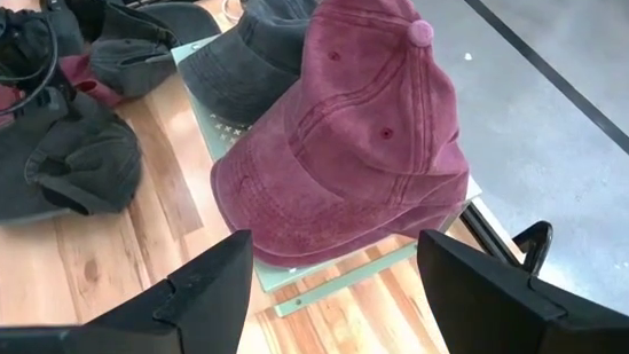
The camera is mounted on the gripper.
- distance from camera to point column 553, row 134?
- 1.632 metres
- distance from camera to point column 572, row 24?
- 1.971 metres
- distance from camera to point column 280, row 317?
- 0.455 metres
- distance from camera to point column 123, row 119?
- 0.585 metres
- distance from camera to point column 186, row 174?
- 0.547 metres
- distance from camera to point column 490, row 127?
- 1.644 metres
